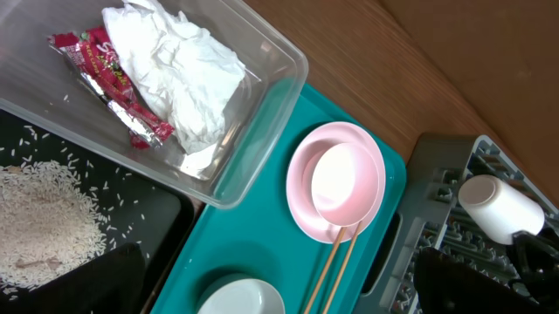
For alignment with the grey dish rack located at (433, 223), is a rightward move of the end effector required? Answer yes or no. yes
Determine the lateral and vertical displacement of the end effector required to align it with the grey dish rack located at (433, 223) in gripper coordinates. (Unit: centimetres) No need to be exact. 24 centimetres right, then 22 centimetres down
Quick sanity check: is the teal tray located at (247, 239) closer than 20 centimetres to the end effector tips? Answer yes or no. no
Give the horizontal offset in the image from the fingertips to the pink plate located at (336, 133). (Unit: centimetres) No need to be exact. 9 centimetres right
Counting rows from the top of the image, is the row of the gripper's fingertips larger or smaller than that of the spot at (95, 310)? smaller
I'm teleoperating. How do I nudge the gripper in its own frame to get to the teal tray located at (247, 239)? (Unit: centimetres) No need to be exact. 5 centimetres left, then 20 centimetres down, then 23 centimetres forward
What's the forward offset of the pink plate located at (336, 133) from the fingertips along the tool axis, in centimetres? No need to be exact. 34 centimetres
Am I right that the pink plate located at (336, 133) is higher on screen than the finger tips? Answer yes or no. yes
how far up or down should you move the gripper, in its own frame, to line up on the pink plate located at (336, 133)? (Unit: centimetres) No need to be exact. 9 centimetres down
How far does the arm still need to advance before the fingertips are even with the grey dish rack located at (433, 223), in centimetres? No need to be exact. 28 centimetres
